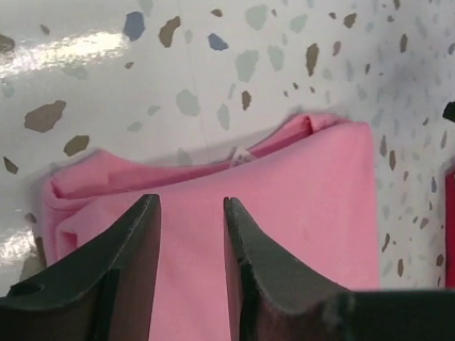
Lateral offset, tool tip to the pink cloth at x=307, y=188? Reply in plain English. Answer: It's 7.1 cm right.
Suppose you drive the end effector forward by 10 cm. Would you still come up short of the pink cloth at x=307, y=188? Answer: No
